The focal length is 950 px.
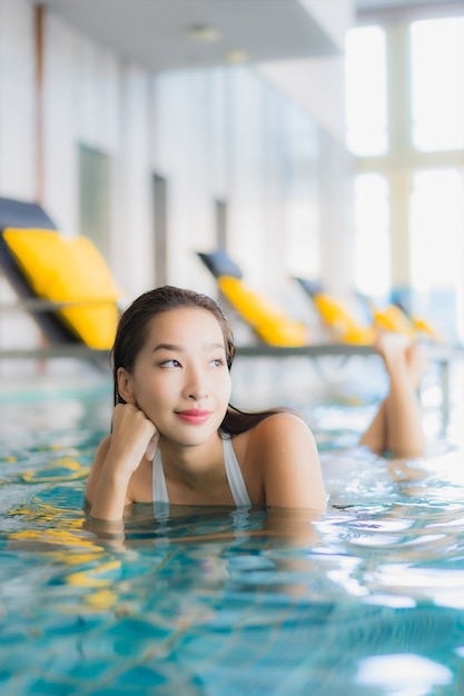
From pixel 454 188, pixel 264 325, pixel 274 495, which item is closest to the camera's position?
pixel 274 495

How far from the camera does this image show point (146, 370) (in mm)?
1760

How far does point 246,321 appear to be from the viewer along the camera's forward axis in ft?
22.4

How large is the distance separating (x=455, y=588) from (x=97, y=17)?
7.99m

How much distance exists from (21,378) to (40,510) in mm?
5918

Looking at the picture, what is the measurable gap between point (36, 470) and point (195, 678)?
188 cm

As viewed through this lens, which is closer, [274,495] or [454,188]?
[274,495]

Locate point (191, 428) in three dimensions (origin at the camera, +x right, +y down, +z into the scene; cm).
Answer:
(-7, 15, 174)

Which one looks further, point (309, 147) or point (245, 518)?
point (309, 147)

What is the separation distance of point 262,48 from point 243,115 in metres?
3.34

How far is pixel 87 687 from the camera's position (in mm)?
1038

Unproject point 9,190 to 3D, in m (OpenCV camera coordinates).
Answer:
(-1.76, -1.25, 7.55)

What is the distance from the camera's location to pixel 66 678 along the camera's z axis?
41.8 inches

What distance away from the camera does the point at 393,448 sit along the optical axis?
300cm

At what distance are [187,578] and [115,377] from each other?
0.60 m

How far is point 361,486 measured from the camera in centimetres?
244

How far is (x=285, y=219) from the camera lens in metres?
14.7

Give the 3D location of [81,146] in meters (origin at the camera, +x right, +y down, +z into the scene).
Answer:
(-1.39, -1.87, 8.86)

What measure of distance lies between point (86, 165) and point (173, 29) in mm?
1489

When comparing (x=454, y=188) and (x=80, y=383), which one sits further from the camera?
(x=454, y=188)

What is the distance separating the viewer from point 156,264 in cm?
1048

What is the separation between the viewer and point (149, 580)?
4.66 feet

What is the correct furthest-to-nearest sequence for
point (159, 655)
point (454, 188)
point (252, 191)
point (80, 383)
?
point (454, 188), point (252, 191), point (80, 383), point (159, 655)
